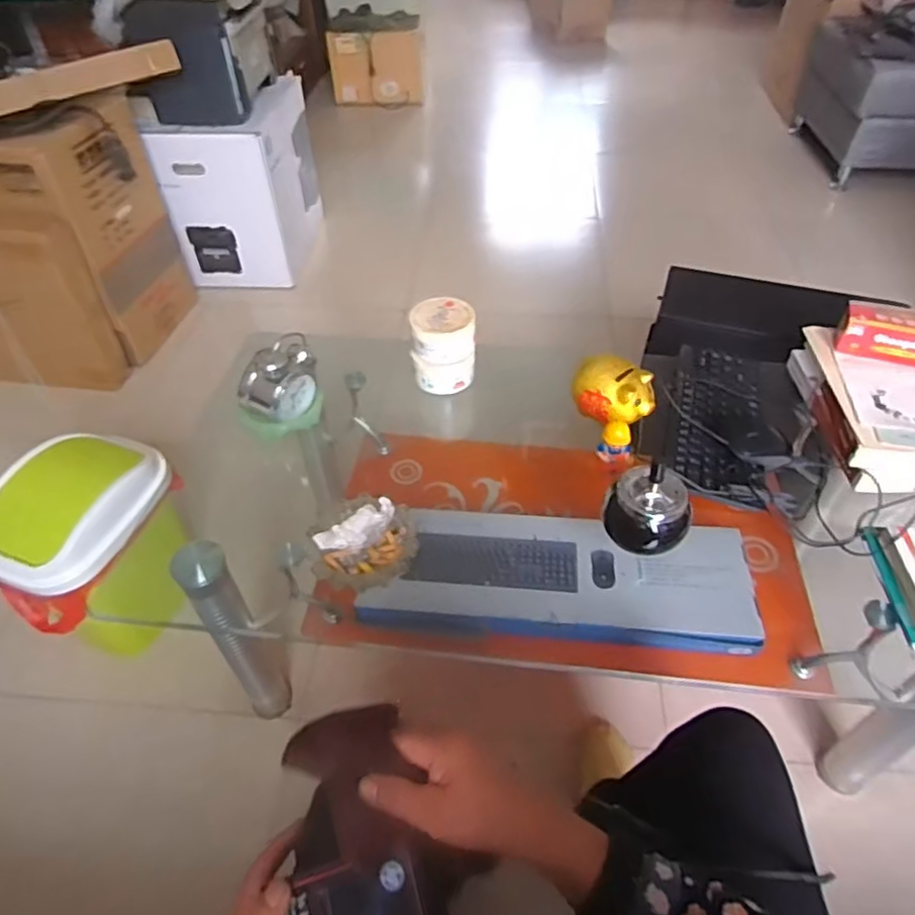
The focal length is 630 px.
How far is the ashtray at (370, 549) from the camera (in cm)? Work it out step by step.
Edges: (311, 543), (417, 543)
Actual size: about 13.1 cm
Size in pixels = 417 - 311 = 106 px
Distance = focal length * actual size / size in pixels = 630 * 13.1 / 106 = 77.9 cm
